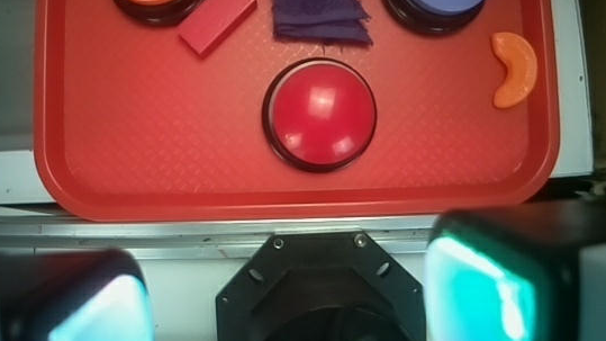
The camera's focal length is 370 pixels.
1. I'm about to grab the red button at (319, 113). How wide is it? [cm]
7.7 cm
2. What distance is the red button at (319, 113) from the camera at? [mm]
248 mm
